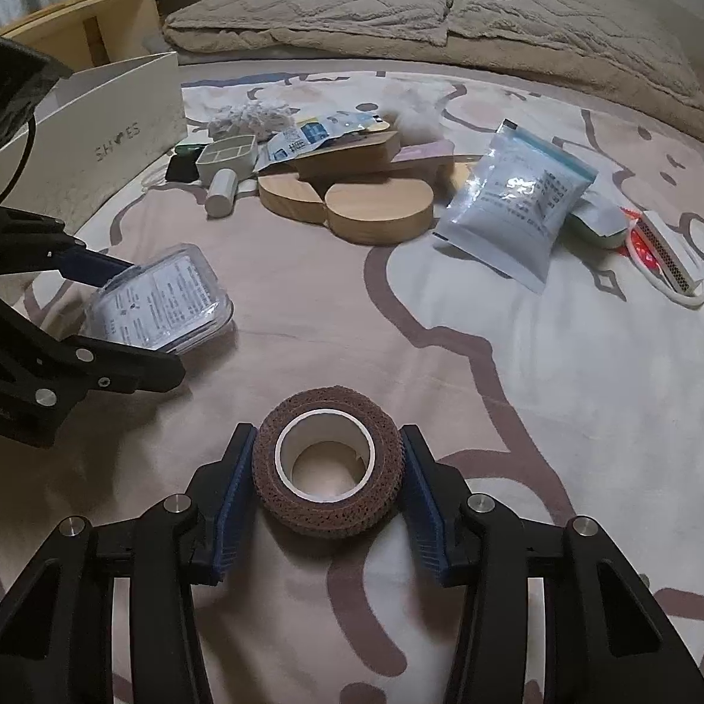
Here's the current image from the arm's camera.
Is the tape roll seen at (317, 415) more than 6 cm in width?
no
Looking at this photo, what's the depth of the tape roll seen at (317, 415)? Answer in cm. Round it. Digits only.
11
